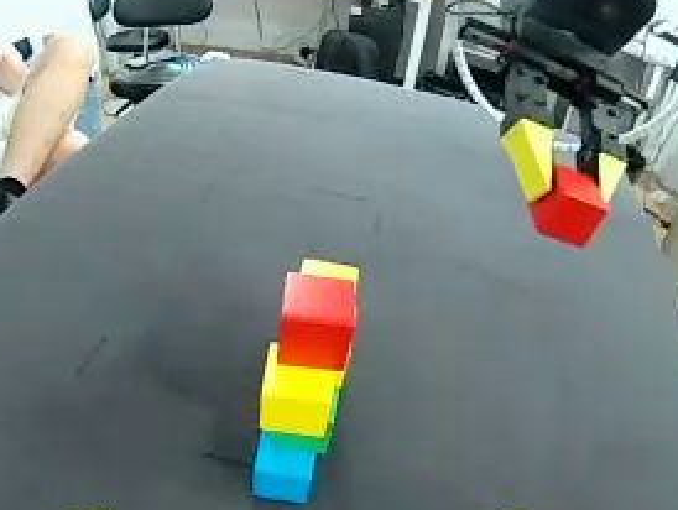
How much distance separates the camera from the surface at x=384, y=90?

782 mm

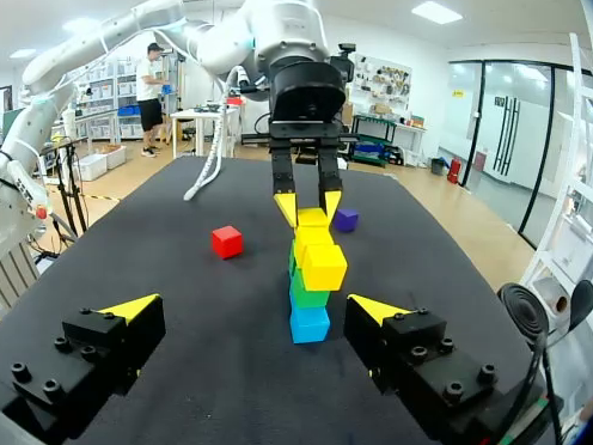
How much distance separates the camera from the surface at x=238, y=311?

251 mm

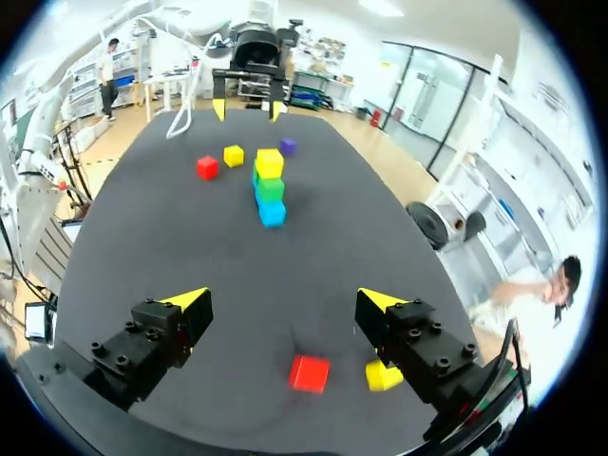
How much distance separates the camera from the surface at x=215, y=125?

522 mm

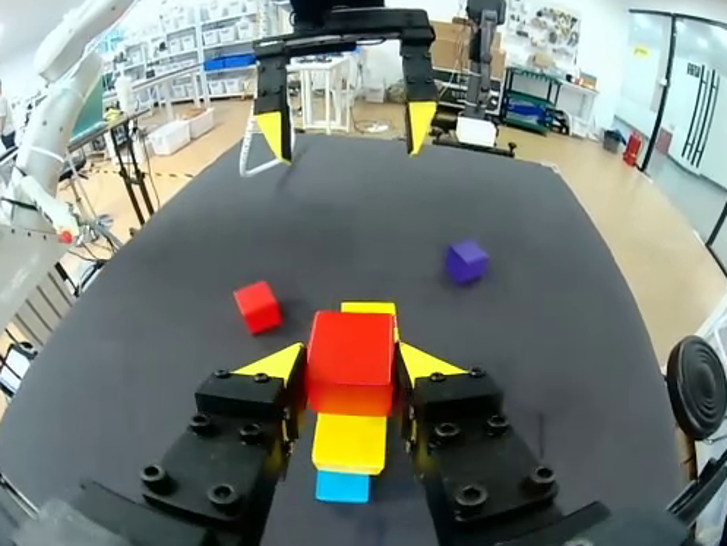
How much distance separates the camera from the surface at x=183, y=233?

354 mm

